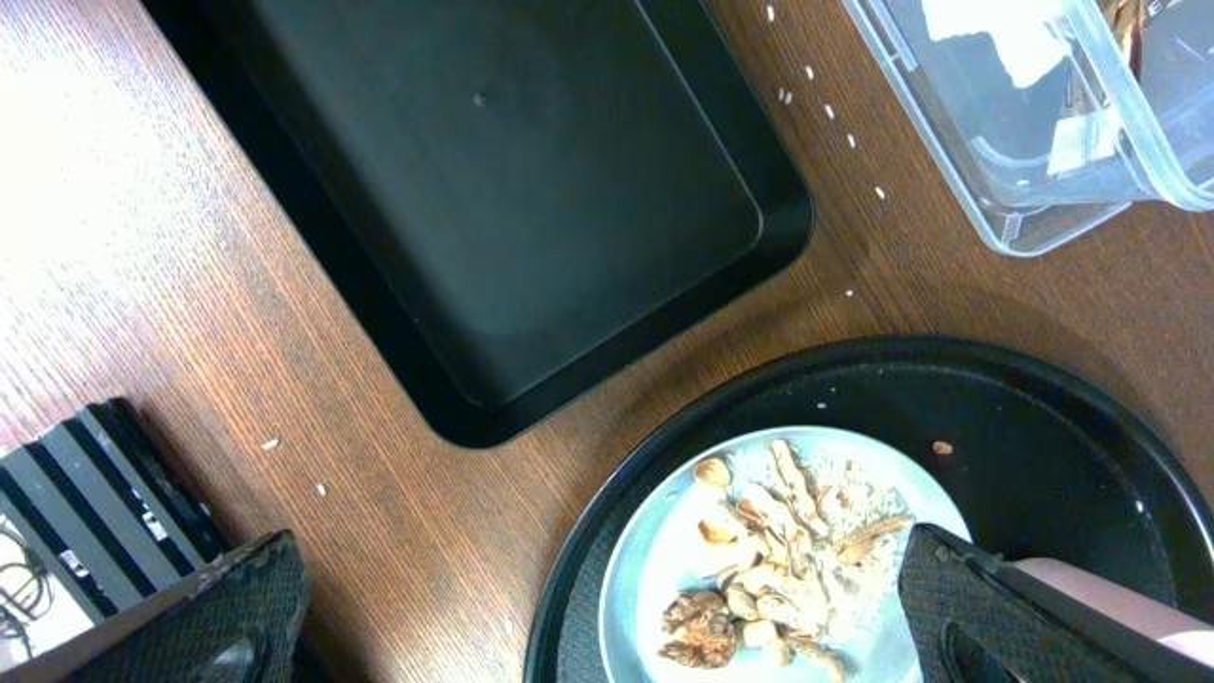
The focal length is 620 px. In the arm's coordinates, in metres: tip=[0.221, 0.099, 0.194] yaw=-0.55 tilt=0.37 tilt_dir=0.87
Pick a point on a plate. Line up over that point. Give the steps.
Plate: at (651, 572)
Where the gripper would land: (582, 381)
Gap right in the picture ≈ 0.034 m
Gap up in the picture ≈ -0.095 m
Picture right, in the arm's axes = (cos(yaw), sin(yaw)) = (cos(-0.55), sin(-0.55)) = (0.853, -0.523)
Picture up, in the arm's axes = (-sin(yaw), cos(yaw)) = (0.523, 0.853)
Move = gap right · picture right + gap up · picture up = 0.034 · (0.853, -0.523) + (-0.095) · (0.523, 0.853) = (-0.021, -0.099) m
Goal = tip + move = (0.221, 0.099) + (-0.021, -0.099) = (0.200, 0.000) m
Distance to move = √((-0.021)² + (-0.099)²) = 0.101 m
Lined up already (within 0.02 m)? 0.101 ≥ 0.02, so no
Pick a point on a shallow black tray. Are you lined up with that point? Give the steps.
Shallow black tray: at (1068, 486)
Where the gripper would land: (582, 381)
Gap right in the picture ≈ 0.251 m
Gap up in the picture ≈ -0.058 m
Picture right, in the arm's axes = (cos(yaw), sin(yaw)) = (cos(-0.55), sin(-0.55)) = (0.853, -0.523)
Picture up, in the arm's axes = (-sin(yaw), cos(yaw)) = (0.523, 0.853)
Move = gap right · picture right + gap up · picture up = 0.251 · (0.853, -0.523) + (-0.058) · (0.523, 0.853) = (0.184, -0.181) m
Goal = tip + move = (0.221, 0.099) + (0.184, -0.181) = (0.405, -0.082) m
Distance to move = √(0.184² + (-0.181)²) = 0.258 m
Lined up (within 0.02 m)? 0.258 ≥ 0.02, so no
